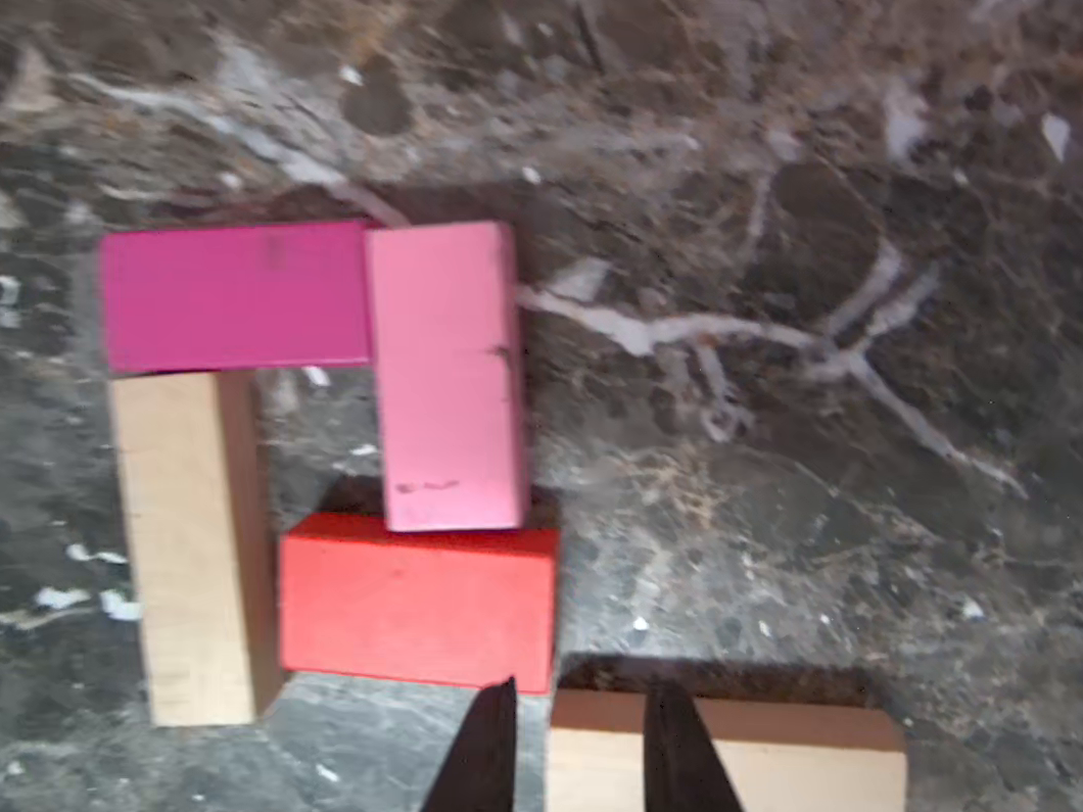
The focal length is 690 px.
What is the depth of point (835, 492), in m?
0.15
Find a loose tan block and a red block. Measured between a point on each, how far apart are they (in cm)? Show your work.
Loose tan block: pixel (768, 786), depth ≈ 14.5 cm
Red block: pixel (417, 602), depth ≈ 14.9 cm
Offset across the image ≈ 8.3 cm
Depth offset = 14.9 − 14.5 = 0.4 cm
Distance = √(offset across the image² + depth offset²) = √(8.3² + 0.4²) = 8.3 cm
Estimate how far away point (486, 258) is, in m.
0.14
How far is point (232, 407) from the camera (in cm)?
15.6
